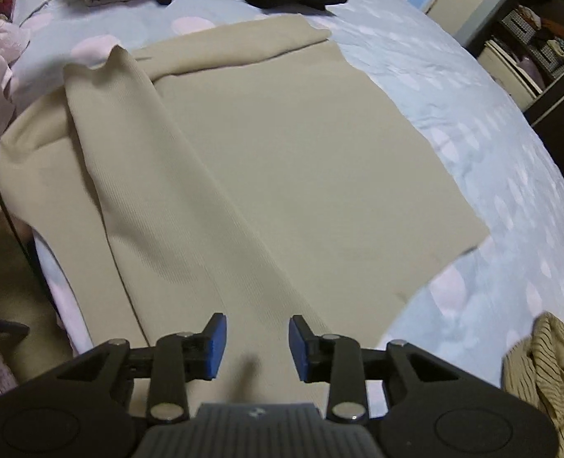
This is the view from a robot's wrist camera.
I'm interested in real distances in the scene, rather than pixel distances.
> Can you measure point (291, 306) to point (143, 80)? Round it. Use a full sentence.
The real-world distance between point (291, 306) and point (143, 80) is approximately 25 cm.
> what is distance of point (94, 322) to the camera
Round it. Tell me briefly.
Point (94, 322) appears at a camera distance of 19 cm.
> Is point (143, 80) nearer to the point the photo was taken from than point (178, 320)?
Nope.
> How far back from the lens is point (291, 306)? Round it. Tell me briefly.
The distance between the lens and point (291, 306) is 25 cm.
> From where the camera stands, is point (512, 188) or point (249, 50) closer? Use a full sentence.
Between point (512, 188) and point (249, 50), the one that comes first in depth is point (249, 50).
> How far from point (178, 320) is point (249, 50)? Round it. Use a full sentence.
The real-world distance between point (249, 50) and point (178, 320) is approximately 36 cm.
